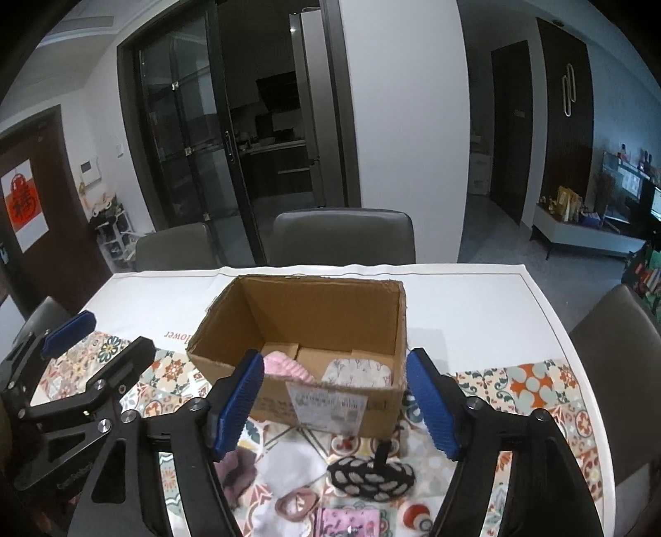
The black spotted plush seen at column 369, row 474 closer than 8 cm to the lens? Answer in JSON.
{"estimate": false}
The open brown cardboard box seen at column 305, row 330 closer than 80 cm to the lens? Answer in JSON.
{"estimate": true}
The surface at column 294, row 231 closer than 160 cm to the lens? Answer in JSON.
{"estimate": true}
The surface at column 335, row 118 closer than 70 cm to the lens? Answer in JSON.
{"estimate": false}
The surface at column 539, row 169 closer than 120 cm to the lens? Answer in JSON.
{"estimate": false}
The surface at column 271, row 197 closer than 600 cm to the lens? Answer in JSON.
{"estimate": true}
